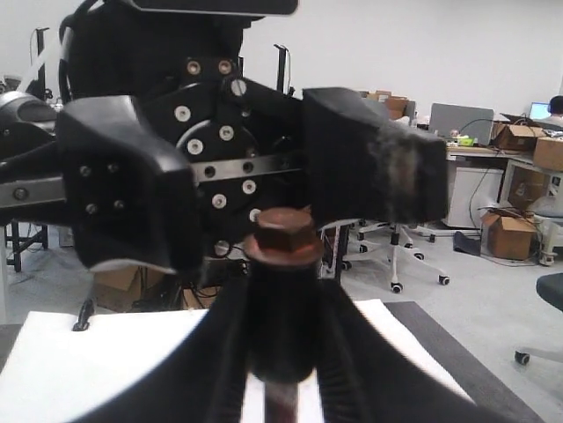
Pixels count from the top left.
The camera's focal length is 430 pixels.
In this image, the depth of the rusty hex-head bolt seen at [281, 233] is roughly 10 cm.
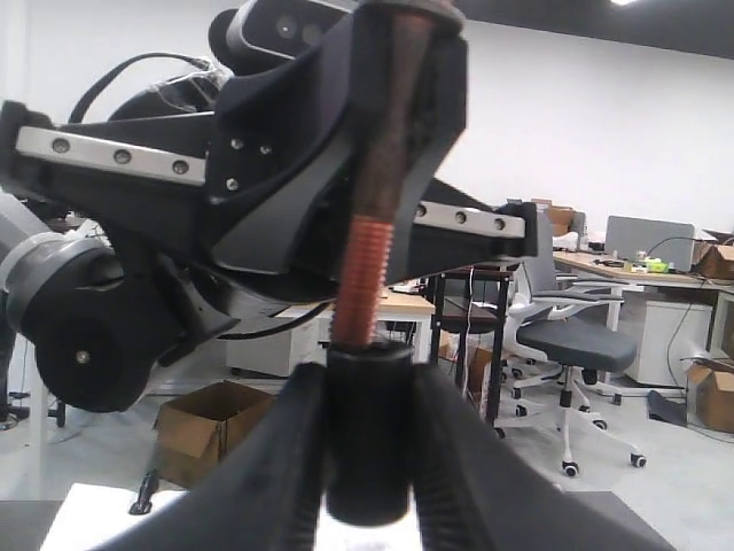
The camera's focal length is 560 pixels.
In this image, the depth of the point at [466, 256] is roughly 19 cm.
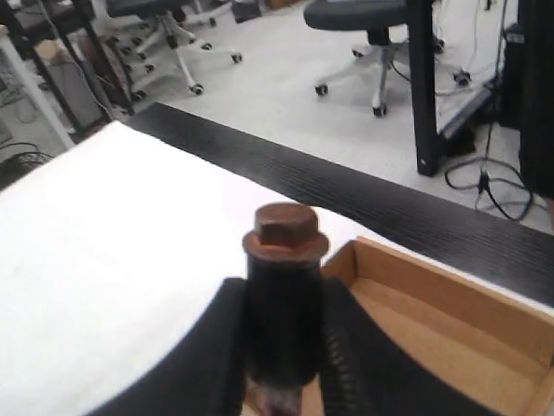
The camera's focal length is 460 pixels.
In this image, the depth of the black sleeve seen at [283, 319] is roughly 10 cm.
